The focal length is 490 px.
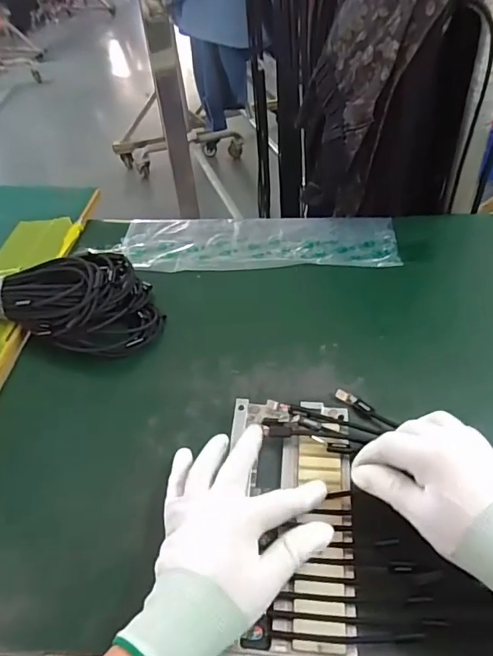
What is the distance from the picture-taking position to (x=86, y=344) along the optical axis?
19.66 inches

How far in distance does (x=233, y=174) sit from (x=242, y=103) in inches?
38.34

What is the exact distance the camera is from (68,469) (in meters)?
0.449

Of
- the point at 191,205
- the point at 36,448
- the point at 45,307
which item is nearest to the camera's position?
the point at 36,448

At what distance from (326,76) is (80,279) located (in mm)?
371

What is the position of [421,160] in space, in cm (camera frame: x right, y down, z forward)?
(22.8, -21.8, 64.0)

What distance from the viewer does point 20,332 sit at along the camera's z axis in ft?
1.717

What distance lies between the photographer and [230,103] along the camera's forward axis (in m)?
1.306

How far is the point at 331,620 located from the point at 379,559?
52mm

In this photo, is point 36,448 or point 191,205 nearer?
point 36,448

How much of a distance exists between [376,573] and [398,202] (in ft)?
1.570

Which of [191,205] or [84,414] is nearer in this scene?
[84,414]

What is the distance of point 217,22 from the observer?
3.910 ft

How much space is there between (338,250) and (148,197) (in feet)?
5.787

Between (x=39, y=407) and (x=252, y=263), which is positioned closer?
(x=39, y=407)

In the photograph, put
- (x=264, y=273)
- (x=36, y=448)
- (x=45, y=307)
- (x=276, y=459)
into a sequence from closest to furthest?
(x=276, y=459), (x=36, y=448), (x=45, y=307), (x=264, y=273)

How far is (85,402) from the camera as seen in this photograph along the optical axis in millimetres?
488

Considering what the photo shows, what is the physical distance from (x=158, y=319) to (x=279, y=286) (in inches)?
10.20

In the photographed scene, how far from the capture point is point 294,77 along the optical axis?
891 millimetres

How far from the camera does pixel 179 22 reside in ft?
4.085

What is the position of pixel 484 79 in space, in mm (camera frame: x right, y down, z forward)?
(245, -257, 506)

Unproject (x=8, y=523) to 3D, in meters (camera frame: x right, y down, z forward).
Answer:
(-0.196, 0.162, 0.405)

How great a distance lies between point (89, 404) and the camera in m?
0.487
